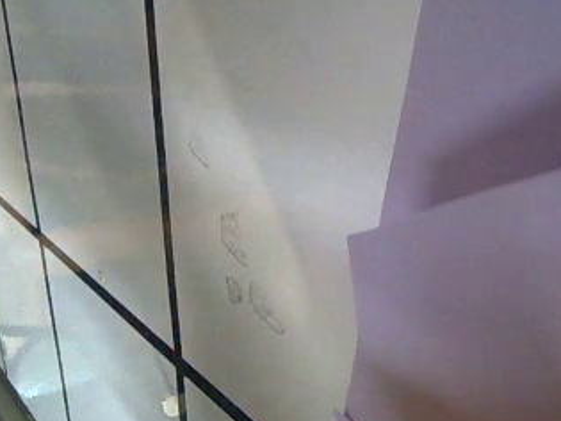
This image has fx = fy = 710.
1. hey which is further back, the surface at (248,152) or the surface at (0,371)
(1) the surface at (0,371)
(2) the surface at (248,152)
(1)
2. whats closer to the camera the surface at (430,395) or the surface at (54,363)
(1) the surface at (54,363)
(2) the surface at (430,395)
(2)
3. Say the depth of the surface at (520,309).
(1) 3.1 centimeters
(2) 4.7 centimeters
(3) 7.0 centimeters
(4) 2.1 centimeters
(3)
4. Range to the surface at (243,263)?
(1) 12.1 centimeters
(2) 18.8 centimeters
(1)
